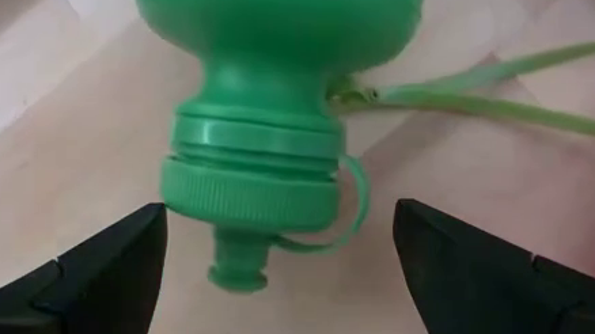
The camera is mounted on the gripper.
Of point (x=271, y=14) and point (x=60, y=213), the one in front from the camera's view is point (x=271, y=14).
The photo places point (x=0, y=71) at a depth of six inches.
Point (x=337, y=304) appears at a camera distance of six inches.
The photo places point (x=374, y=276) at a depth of six inches.
